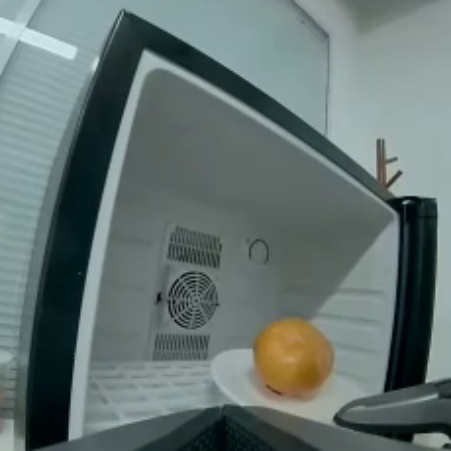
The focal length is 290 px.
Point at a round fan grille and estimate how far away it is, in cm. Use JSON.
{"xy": [189, 297], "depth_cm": 40.3}
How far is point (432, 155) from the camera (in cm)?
100.9
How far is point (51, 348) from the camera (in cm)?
12.7
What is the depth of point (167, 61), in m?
0.165
